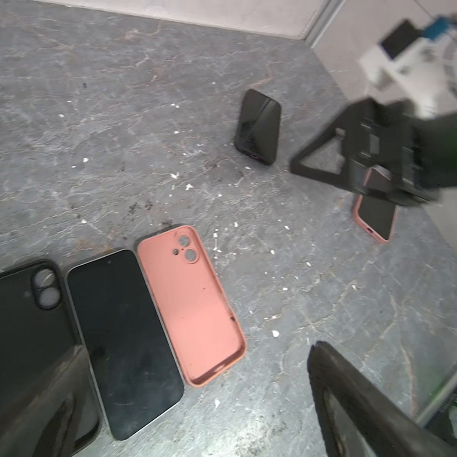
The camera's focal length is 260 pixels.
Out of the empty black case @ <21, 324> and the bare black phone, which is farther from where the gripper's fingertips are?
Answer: The empty black case
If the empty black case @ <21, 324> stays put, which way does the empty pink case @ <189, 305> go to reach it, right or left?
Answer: Left
